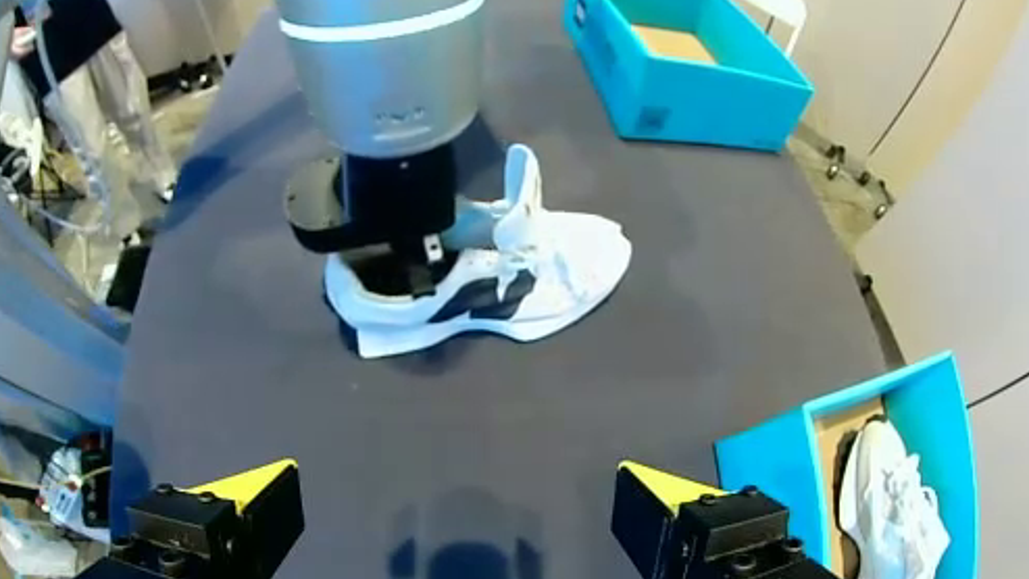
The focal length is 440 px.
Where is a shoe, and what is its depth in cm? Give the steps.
Pixel: (544, 267)
Edges: (356, 345), (577, 215)
Size in the image = √((577 - 356)² + (345 - 215)²) = 256 px
True size ≈ 24.1 cm
Depth = focal length × true size / size in the image = 440 × 24.1 / 256 = 41.4 cm
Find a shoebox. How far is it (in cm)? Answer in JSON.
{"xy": [684, 67], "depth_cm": 42.1}
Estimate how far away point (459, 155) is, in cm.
52.7
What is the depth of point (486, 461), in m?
0.37
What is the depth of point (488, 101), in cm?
57.7
